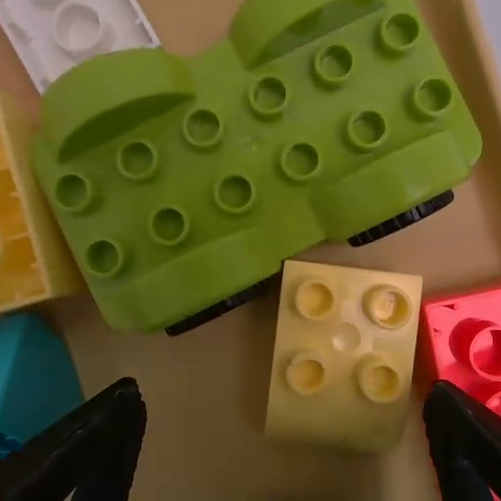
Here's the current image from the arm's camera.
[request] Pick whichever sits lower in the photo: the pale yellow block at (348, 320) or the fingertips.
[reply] the fingertips
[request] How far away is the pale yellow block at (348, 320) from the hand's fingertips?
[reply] about 2.4 centimetres
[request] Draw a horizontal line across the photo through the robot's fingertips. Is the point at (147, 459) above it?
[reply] no
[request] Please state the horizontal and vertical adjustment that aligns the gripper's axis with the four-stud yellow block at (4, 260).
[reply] 6.3 centimetres left, 3.1 centimetres up
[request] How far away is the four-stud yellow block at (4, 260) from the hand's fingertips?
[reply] about 7.1 centimetres
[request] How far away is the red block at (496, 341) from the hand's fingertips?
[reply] about 5.6 centimetres
